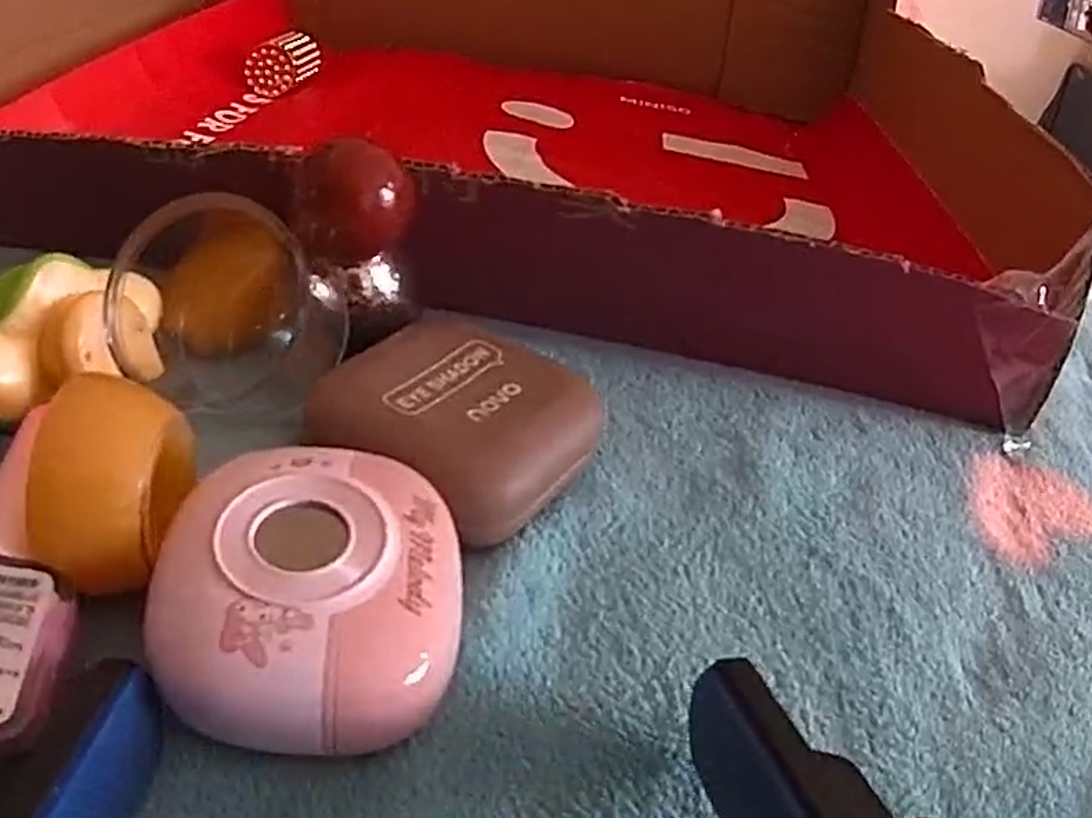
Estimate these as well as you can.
- Which vertical rule-of-thirds line is the dark red ball farther from: left or right?
- Right.
- In a left-to-right scan of the image, is the dark red ball met before or after the midpoint?
- Before.
